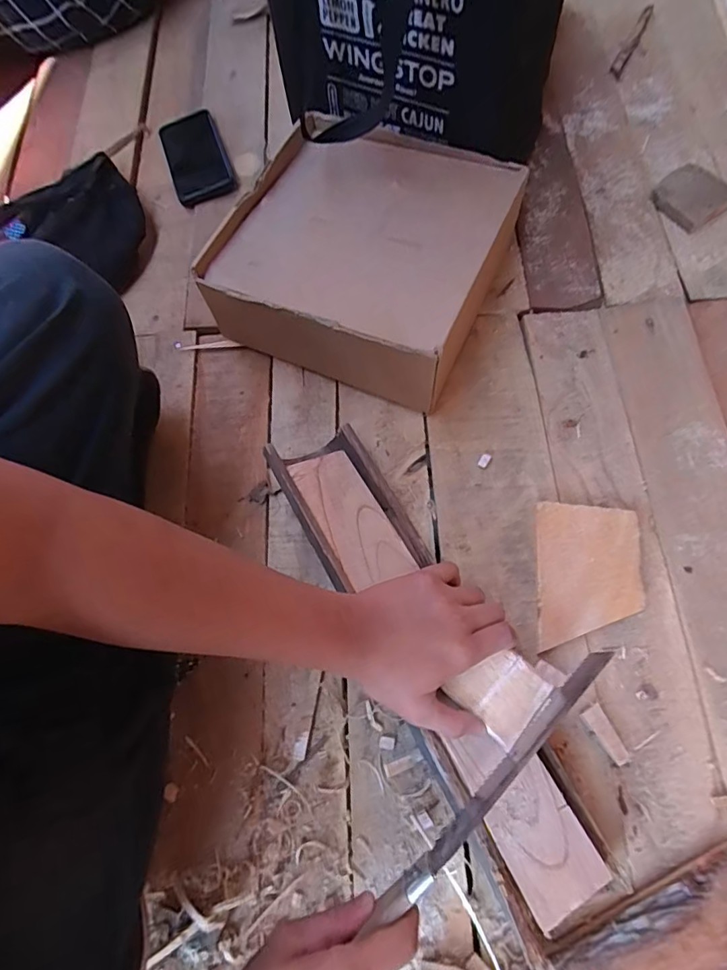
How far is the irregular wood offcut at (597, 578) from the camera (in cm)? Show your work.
Edge pixels: (549, 502), (549, 651)
Real span ≈ 13.7 cm
Span in pixels = 651 - 502 = 149 px
Focal length ≈ 500 px
Distance from the camera = focal length · real span / span in pixels = 500 · 13.7 / 149 = 46.0 cm
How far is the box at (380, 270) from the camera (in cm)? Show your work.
Edge pixels: (231, 211), (481, 308)
Real span ≈ 29.2 cm
Span in pixels = √((481 - 231)² + (308 - 211)²) = 268 px
Distance from the camera = focal length · real span / span in pixels = 500 · 29.2 / 268 = 54.5 cm
